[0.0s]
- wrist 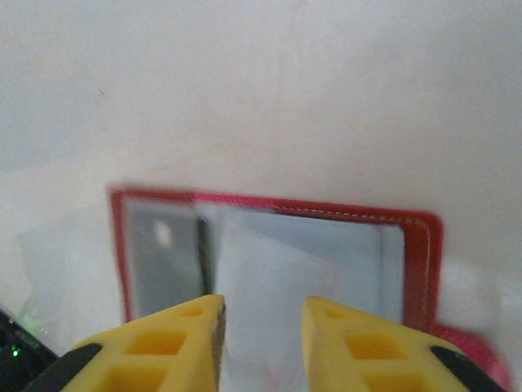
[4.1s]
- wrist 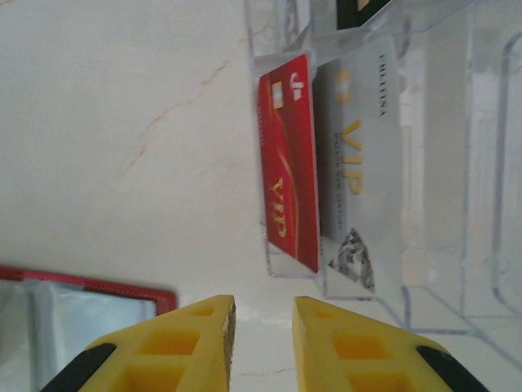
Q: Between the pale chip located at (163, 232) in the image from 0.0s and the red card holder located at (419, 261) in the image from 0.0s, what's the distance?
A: 5.0 inches
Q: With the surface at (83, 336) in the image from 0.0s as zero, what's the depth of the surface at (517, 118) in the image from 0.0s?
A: -8.2 inches
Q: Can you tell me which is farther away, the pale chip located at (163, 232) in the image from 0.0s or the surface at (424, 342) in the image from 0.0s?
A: The pale chip located at (163, 232) in the image from 0.0s
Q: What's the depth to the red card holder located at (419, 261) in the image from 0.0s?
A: 4.2 inches
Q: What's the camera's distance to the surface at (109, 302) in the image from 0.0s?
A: 9.4 inches
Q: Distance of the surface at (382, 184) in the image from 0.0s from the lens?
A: 4.2 inches
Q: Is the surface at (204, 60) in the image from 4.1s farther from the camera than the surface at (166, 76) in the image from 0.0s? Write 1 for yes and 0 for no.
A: 1
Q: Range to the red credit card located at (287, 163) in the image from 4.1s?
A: 5.7 inches
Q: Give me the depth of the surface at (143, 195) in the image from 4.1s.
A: 7.4 inches
